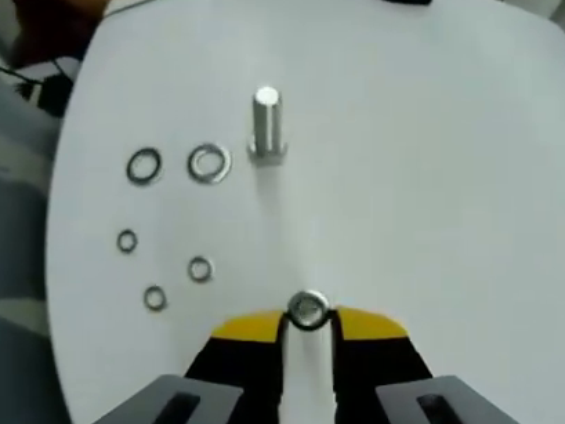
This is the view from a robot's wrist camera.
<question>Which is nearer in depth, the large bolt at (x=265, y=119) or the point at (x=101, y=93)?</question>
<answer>large bolt at (x=265, y=119)</answer>
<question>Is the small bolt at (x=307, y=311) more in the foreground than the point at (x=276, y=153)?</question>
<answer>Yes</answer>
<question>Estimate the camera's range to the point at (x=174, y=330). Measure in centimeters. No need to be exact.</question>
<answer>19</answer>
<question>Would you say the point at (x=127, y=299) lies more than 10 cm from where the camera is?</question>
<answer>Yes</answer>
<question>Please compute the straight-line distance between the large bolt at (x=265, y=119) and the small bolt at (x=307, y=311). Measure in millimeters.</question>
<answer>124</answer>
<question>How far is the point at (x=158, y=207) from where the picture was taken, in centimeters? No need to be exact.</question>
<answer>22</answer>
